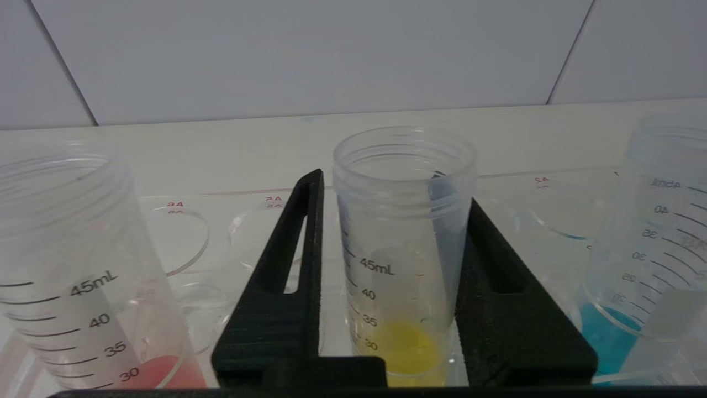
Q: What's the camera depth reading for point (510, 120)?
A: 386 millimeters.
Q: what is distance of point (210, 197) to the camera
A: Around 297 millimeters.
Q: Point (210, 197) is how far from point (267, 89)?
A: roughly 141 millimeters
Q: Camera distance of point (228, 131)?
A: Somewhere near 369 millimeters.
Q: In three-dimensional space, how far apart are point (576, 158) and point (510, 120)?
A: Roughly 80 millimeters.
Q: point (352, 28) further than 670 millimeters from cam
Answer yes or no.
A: No
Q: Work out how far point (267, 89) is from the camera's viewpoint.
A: About 376 millimeters.
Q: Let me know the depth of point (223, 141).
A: Close to 356 millimeters.
